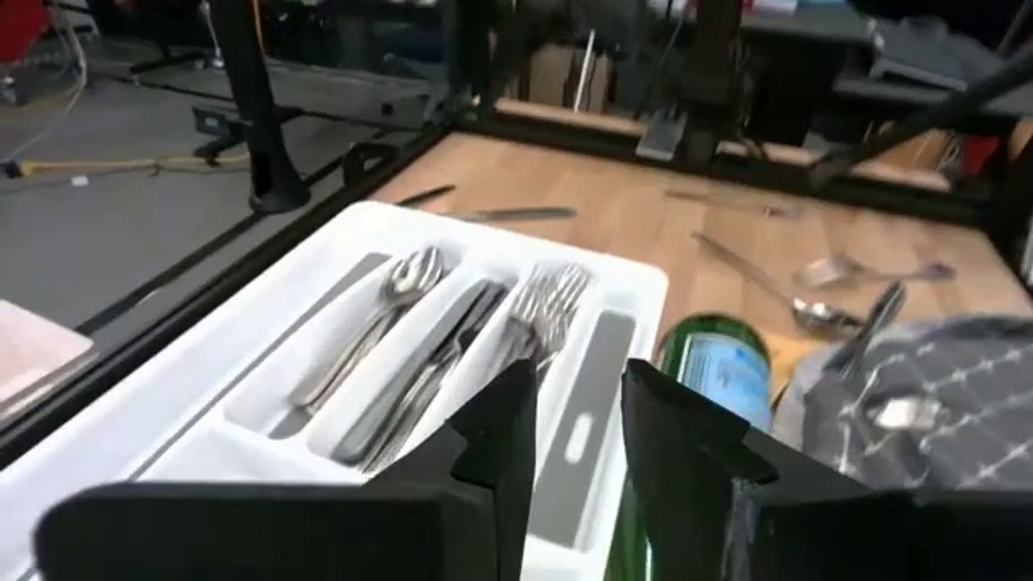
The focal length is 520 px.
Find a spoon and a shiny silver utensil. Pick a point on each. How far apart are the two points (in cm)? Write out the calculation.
Spoon: pixel (417, 271), depth ≈ 45.5 cm
Shiny silver utensil: pixel (827, 321), depth ≈ 47.2 cm
Offset in the image plane ≈ 37.1 cm
Depth offset = 47.2 - 45.5 = 1.7 cm
Total distance = sqrt(offset in the image plane^2 + depth offset^2) = sqrt(37.1^2 + 1.7^2) = 37.1 cm
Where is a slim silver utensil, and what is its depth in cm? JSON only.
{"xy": [791, 212], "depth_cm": 65.8}
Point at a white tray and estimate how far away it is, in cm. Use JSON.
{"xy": [202, 384], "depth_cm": 36.5}
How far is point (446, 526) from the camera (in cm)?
3.6
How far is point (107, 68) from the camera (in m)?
3.72
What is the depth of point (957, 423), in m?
0.36
